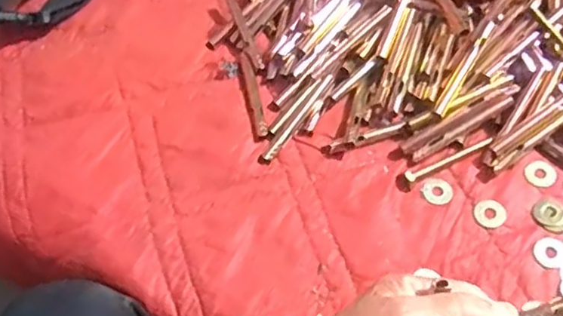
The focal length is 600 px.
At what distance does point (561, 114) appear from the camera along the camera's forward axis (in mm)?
443

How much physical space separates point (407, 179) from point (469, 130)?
64 mm

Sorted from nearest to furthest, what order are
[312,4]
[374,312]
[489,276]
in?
[374,312] → [489,276] → [312,4]

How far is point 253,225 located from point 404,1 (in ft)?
0.73

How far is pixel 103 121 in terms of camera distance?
1.617ft

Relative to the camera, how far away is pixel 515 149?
0.44 metres

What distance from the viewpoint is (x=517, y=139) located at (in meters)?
0.44

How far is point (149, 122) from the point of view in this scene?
0.49m

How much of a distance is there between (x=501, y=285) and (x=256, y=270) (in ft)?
0.55

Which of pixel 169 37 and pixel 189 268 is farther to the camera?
pixel 169 37

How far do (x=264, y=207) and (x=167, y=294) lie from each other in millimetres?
93

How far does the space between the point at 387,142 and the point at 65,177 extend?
0.833 feet

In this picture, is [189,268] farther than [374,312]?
Yes

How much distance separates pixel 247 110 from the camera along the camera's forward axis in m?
0.49

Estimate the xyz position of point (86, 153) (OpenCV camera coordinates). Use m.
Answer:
(-0.156, -0.004, 0.476)

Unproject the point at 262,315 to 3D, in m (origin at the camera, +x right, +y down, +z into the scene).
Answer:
(-0.013, 0.107, 0.406)

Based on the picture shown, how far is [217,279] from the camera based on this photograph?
1.372 ft

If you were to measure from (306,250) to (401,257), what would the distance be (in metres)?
0.07

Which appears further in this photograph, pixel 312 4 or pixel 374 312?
pixel 312 4

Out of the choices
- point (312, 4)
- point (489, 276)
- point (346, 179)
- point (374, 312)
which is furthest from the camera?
point (312, 4)

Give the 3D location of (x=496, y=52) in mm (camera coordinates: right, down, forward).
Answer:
(170, -83, 471)

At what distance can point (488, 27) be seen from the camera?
1.536 ft

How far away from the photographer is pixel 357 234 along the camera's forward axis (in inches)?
16.99
